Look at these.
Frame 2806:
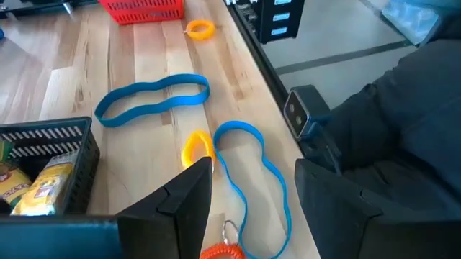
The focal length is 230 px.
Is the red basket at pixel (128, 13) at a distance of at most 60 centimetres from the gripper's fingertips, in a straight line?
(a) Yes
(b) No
a
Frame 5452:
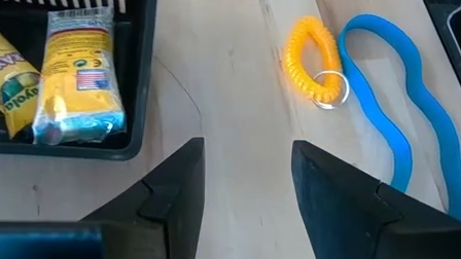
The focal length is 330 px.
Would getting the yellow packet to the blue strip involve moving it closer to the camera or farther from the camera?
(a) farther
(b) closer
a
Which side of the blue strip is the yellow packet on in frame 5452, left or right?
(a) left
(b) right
a
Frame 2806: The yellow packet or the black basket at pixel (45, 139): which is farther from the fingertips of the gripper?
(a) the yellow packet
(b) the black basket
b
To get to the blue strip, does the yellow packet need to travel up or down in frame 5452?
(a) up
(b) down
a
